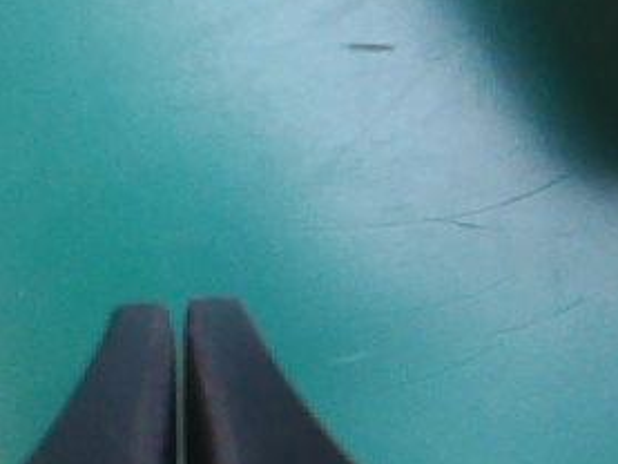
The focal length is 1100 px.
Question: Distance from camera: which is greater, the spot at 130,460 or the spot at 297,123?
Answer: spot at 297,123

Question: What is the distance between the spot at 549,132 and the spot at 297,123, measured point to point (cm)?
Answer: 5.1

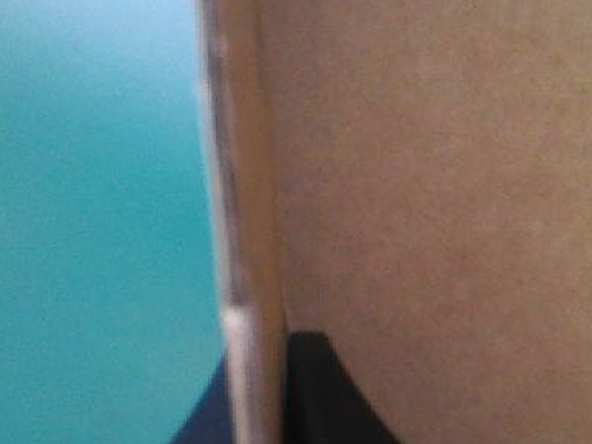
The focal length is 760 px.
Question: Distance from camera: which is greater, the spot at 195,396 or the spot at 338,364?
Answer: spot at 195,396

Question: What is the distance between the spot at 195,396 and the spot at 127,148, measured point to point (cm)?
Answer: 12.3

